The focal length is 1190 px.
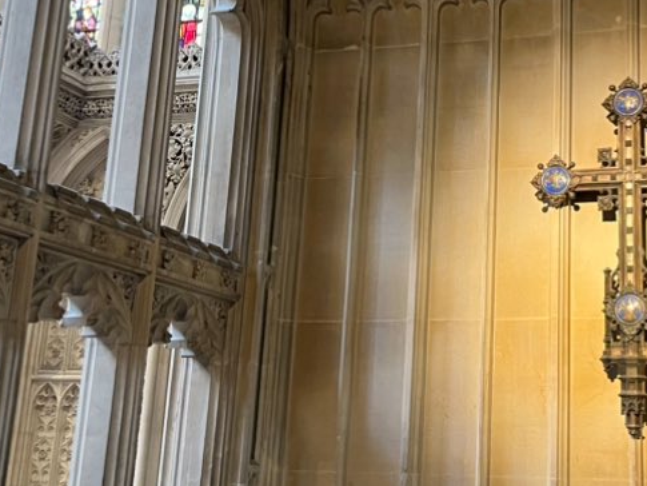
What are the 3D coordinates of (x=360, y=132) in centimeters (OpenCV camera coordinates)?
(23, -66, 718)

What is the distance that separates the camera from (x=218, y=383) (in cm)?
681

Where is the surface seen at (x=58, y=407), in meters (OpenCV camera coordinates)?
(-2.20, 1.37, 10.56)

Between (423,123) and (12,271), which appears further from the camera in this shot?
(423,123)

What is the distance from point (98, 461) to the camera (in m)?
5.86

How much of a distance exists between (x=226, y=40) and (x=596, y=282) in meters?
2.63

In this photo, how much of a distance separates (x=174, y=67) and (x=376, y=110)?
137cm

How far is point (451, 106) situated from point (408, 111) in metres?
0.27

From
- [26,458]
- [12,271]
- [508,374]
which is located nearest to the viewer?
[12,271]

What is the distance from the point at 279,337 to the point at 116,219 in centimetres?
147

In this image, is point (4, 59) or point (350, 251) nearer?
point (4, 59)

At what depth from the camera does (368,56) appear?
7.27 meters

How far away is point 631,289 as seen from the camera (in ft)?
18.5

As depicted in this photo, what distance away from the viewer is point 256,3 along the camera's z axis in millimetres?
7228

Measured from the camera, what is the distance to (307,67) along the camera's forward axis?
7.41 meters

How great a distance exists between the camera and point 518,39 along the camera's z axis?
273 inches

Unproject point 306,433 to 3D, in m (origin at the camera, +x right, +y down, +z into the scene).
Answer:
(-0.08, 1.07, 6.94)

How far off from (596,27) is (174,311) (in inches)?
113

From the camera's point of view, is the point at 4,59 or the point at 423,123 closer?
the point at 4,59

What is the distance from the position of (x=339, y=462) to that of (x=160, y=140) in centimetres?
204

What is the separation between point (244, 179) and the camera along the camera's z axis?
705 centimetres

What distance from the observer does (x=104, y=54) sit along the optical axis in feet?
33.6

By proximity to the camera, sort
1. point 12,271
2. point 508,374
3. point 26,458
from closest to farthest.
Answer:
point 12,271
point 508,374
point 26,458
